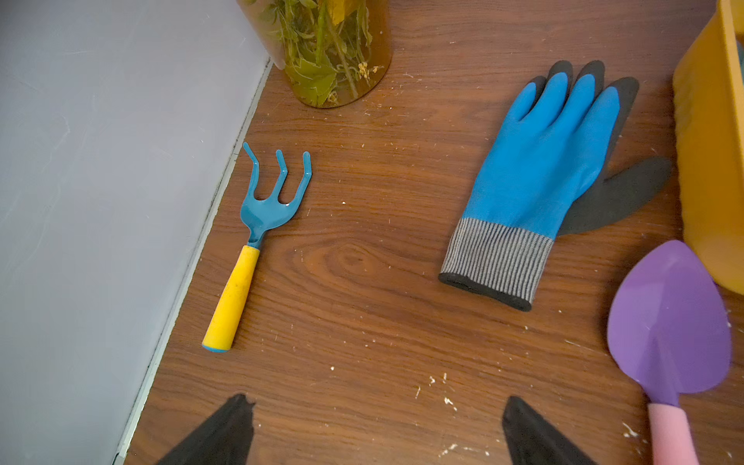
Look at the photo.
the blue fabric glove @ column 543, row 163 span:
23.2 centimetres
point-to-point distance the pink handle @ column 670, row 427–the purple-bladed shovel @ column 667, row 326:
6.5 centimetres
